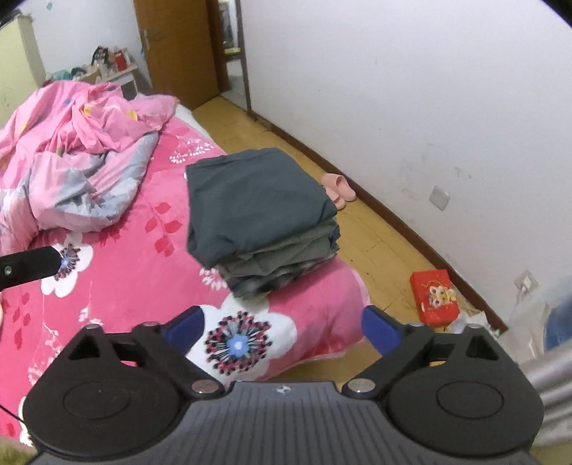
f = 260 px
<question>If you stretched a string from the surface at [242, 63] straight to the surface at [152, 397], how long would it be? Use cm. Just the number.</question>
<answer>243.6</answer>
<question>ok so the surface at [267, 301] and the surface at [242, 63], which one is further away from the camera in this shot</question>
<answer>surface at [242, 63]</answer>
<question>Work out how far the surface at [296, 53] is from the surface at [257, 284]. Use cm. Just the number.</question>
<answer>145.5</answer>
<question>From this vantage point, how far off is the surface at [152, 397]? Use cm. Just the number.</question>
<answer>4.8</answer>
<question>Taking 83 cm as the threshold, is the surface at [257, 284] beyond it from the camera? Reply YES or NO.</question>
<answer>NO</answer>
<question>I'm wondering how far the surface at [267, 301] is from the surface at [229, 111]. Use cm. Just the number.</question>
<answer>238.9</answer>
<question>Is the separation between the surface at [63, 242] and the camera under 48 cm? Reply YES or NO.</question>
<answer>NO</answer>
